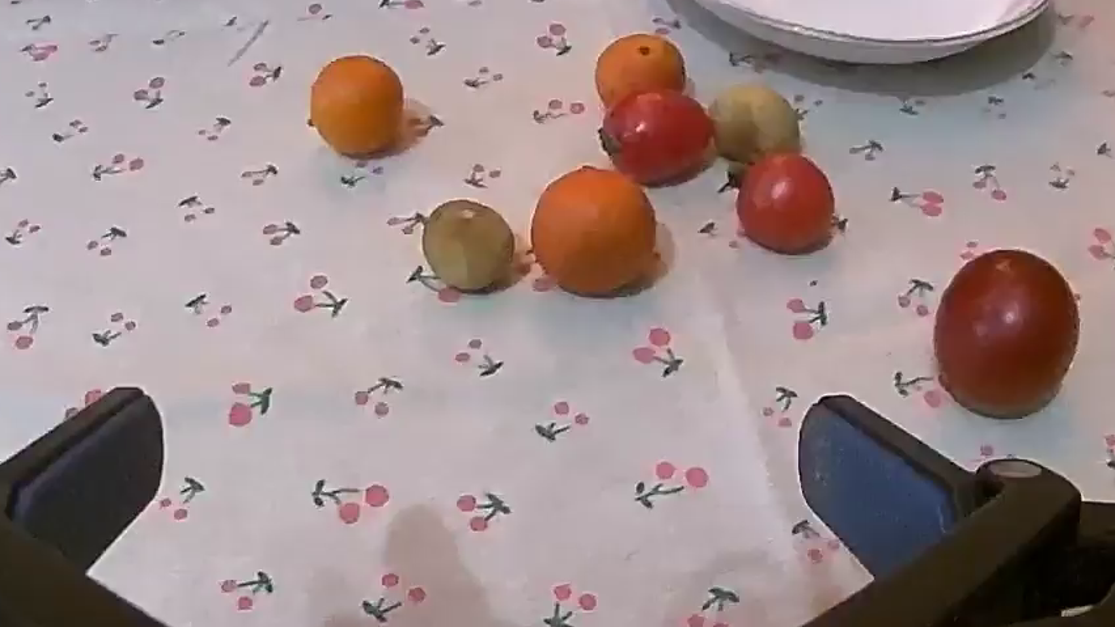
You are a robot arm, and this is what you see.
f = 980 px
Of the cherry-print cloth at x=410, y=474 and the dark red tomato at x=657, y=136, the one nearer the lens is the cherry-print cloth.
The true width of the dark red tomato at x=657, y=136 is 35 millimeters.
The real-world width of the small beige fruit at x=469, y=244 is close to 26 millimeters.
